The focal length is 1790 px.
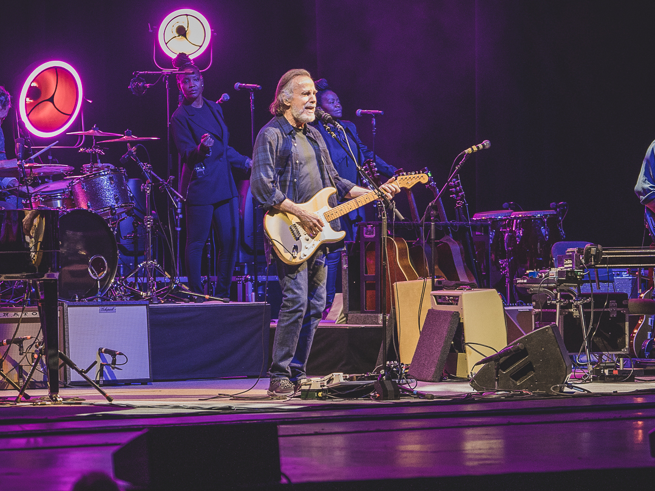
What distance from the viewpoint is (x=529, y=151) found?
19.6 meters

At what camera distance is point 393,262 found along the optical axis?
1473 centimetres

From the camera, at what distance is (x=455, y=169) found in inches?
627

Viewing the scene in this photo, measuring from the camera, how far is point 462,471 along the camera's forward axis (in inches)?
221

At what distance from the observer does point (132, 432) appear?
7.91 meters

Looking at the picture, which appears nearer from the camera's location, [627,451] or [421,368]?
[627,451]

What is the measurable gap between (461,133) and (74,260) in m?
6.63

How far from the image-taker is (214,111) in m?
18.1

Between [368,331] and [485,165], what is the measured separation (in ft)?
21.6

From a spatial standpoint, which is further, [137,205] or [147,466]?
[137,205]

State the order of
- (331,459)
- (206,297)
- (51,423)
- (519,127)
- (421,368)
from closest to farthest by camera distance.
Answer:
(331,459)
(51,423)
(421,368)
(206,297)
(519,127)

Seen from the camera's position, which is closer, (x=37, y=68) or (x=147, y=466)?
(x=147, y=466)

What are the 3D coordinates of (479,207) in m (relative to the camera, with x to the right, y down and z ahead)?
(1.72, -0.43, 20.14)

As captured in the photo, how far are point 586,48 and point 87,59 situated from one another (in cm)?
574

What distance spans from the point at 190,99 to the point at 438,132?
3261 millimetres

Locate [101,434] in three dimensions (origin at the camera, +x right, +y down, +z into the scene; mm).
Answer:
(-977, 816, 7732)

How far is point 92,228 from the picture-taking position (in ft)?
47.1

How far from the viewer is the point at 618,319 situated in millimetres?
15237

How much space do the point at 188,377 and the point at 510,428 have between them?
6.24 m

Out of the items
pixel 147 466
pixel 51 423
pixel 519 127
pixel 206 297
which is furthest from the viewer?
pixel 519 127

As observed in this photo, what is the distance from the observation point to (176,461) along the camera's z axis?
5.00 m

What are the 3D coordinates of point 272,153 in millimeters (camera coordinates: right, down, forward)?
(-337, -560, 10931)

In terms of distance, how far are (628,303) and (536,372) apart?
351 cm
